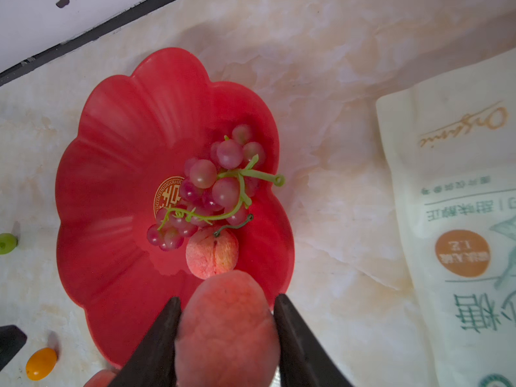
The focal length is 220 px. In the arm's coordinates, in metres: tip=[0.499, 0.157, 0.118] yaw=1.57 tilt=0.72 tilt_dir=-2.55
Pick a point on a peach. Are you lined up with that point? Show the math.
Peach: pixel (227, 339)
Where the gripper would land if lowered straight down: (226, 307)
Offset right in the picture ≈ 0.011 m
Offset up in the picture ≈ 0.001 m
Picture right, in the arm's axes = (cos(yaw), sin(yaw)) = (cos(1.57), sin(1.57)) = (0.001, 1.000)
Picture up, in the arm's axes = (-sin(yaw), cos(yaw)) = (-1.000, 0.001)
Move = offset right × picture right + offset up × picture up = 0.011 × (0.001, 1.000) + 0.001 × (-1.000, 0.001) = (-0.001, 0.011) m
Target = tip + move = (0.499, 0.157) + (-0.001, 0.011) = (0.498, 0.168) m
Distance to move = √((-0.001)² + 0.011²) = 0.011 m
Lined up (within 0.02 m)? 0.011 < 0.02, so yes
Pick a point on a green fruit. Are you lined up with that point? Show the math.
Green fruit: pixel (3, 244)
Where the gripper would land if lowered straight down: (226, 307)
Offset right in the picture ≈ -0.433 m
Offset up in the picture ≈ -0.013 m (measured parallel to the ground, though from here the point appears above the landing spot)
Picture right, in the arm's axes = (cos(yaw), sin(yaw)) = (cos(1.57), sin(1.57)) = (0.001, 1.000)
Picture up, in the arm's axes = (-sin(yaw), cos(yaw)) = (-1.000, 0.001)
Move = offset right × picture right + offset up × picture up = -0.433 × (0.001, 1.000) + (-0.013) × (-1.000, 0.001) = (0.013, -0.433) m
Target = tip + move = (0.499, 0.157) + (0.013, -0.433) = (0.512, -0.276) m
Distance to move = √(0.013² + (-0.433)²) = 0.433 m
Lined up (within 0.02 m)? 0.433 ≥ 0.02, so no
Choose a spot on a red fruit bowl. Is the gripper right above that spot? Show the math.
Red fruit bowl: pixel (155, 116)
Where the gripper would land if lowered straight down: (226, 307)
Offset right in the picture ≈ -0.113 m
Offset up in the picture ≈ 0.125 m
Picture right, in the arm's axes = (cos(yaw), sin(yaw)) = (cos(1.57), sin(1.57)) = (0.001, 1.000)
Picture up, in the arm's axes = (-sin(yaw), cos(yaw)) = (-1.000, 0.001)
Move = offset right × picture right + offset up × picture up = -0.113 × (0.001, 1.000) + 0.125 × (-1.000, 0.001) = (-0.125, -0.113) m
Target = tip + move = (0.499, 0.157) + (-0.125, -0.113) = (0.374, 0.044) m
Distance to move = √((-0.125)² + (-0.113)²) = 0.169 m
Lined up (within 0.02 m)? 0.169 ≥ 0.02, so no
